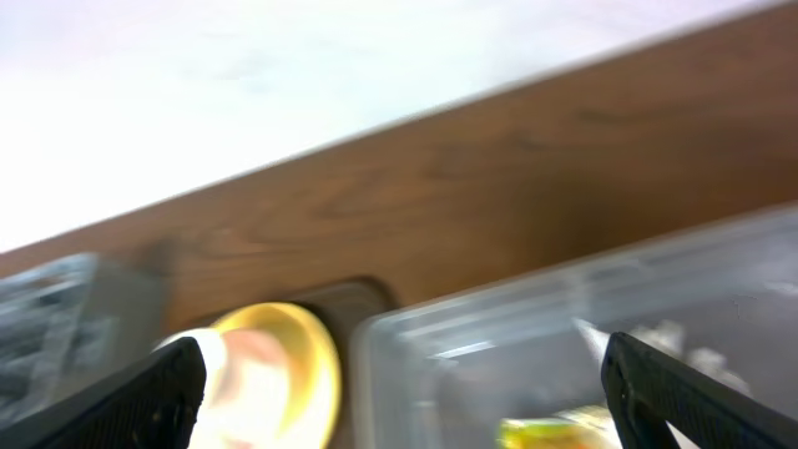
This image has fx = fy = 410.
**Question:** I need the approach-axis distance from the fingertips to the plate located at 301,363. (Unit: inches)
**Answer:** 8.5 inches

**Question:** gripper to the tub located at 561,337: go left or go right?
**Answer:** right

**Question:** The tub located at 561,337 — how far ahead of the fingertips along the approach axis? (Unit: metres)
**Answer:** 0.175 metres

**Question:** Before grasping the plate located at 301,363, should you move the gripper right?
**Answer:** no

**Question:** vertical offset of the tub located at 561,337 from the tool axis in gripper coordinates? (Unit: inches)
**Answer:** 5.4 inches down

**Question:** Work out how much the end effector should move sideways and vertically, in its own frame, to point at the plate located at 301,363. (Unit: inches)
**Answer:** 3.5 inches to the left, then 8.1 inches down

